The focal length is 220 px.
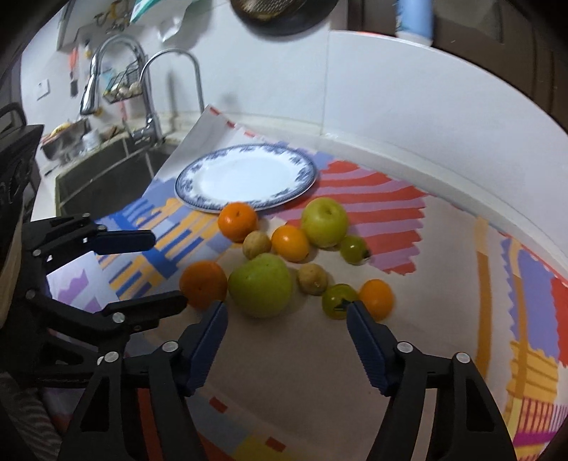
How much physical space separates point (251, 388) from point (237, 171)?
1.020ft

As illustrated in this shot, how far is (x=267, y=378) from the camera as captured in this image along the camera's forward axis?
0.138 meters

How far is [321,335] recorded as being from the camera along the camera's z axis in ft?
0.536

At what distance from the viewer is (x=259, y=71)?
33.4 cm

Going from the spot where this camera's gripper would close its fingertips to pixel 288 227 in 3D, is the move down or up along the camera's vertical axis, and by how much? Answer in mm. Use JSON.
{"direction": "up", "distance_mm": 52}

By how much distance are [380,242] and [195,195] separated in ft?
0.815

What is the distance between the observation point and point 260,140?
0.416 m

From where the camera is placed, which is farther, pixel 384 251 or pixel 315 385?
pixel 384 251

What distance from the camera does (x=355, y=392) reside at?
129 mm

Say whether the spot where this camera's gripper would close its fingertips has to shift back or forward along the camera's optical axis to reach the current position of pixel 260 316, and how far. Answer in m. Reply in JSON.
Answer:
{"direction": "forward", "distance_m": 0.029}

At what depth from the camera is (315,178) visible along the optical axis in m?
0.302

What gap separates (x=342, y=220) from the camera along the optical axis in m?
0.200

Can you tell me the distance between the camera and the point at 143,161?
50.7 cm

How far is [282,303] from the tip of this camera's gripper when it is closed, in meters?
0.028

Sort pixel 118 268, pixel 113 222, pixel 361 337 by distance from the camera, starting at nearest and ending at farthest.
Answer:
pixel 361 337, pixel 118 268, pixel 113 222

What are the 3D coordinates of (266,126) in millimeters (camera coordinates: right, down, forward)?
(-44, -242, 405)

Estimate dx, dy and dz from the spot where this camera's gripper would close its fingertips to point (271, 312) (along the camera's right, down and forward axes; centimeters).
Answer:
(-1.3, 1.4, 2.6)

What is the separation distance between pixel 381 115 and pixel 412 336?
315 millimetres

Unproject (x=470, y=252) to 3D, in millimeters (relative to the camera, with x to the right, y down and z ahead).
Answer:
(256, 12, 226)

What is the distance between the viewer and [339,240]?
0.205 meters

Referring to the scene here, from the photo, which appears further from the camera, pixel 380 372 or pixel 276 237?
pixel 276 237

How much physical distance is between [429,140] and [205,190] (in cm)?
35.5

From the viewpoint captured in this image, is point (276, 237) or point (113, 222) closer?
point (276, 237)

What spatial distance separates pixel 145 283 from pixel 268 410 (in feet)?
0.554

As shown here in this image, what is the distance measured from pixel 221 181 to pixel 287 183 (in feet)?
0.339

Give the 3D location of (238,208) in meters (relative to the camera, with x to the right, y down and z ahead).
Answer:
(-0.050, -0.036, 0.217)

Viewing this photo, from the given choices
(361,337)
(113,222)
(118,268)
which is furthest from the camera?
(113,222)
